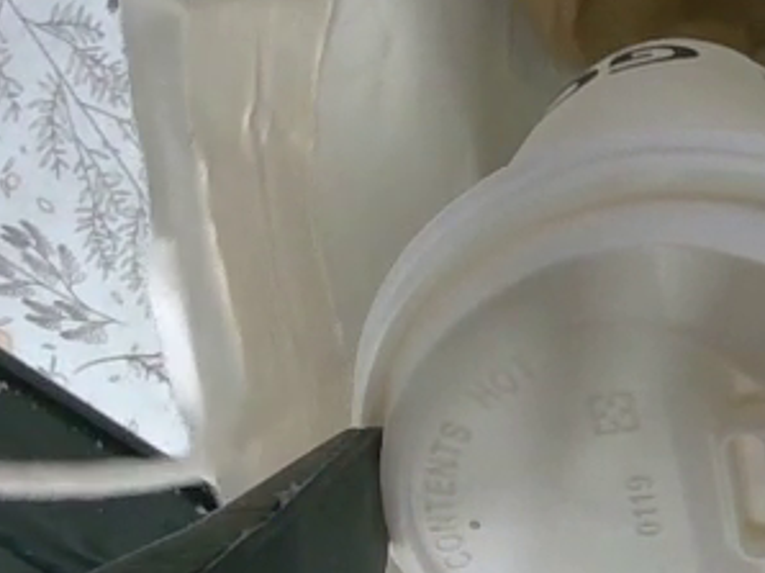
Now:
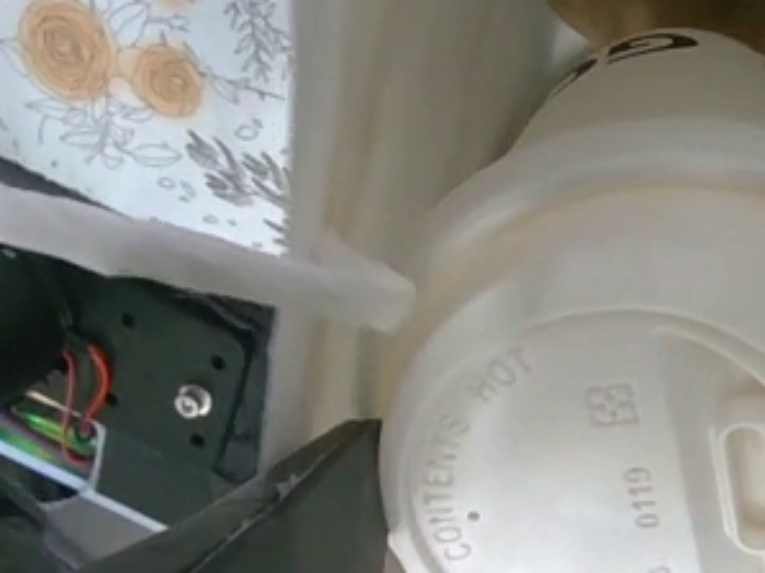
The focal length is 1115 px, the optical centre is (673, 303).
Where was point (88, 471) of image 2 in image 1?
out of view
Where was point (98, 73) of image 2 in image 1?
out of view
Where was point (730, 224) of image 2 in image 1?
moved
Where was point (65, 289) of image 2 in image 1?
out of view
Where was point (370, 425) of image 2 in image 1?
on the gripper
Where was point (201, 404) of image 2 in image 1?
out of view
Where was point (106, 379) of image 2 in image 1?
out of view
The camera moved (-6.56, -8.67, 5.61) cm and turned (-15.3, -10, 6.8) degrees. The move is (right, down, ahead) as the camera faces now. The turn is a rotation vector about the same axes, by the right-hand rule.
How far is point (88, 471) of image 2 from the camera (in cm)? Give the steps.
Same point in image 1: out of view, so can't triangulate
Depth ≈ 48.5 cm
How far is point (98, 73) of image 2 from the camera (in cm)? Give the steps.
Same point in image 1: out of view, so can't triangulate
Depth ≈ 41.4 cm
